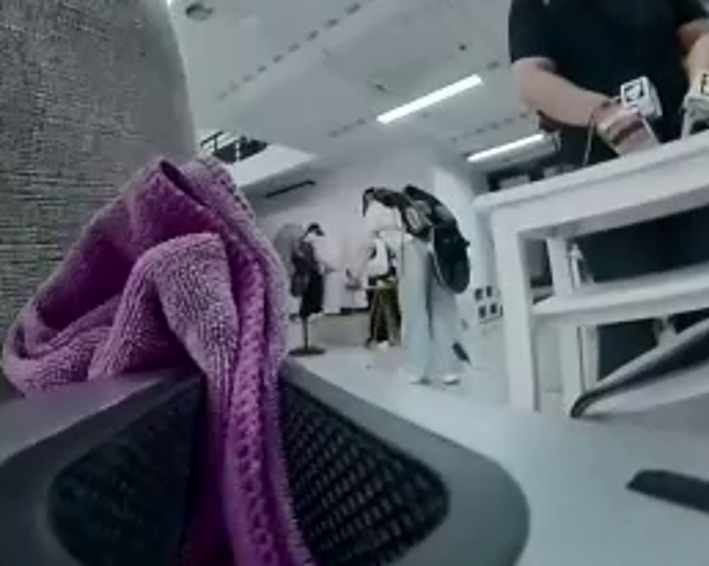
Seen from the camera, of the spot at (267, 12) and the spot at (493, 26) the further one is the spot at (493, 26).
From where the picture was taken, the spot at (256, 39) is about 11ft away.
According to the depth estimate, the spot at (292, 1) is 9ft from the camera.
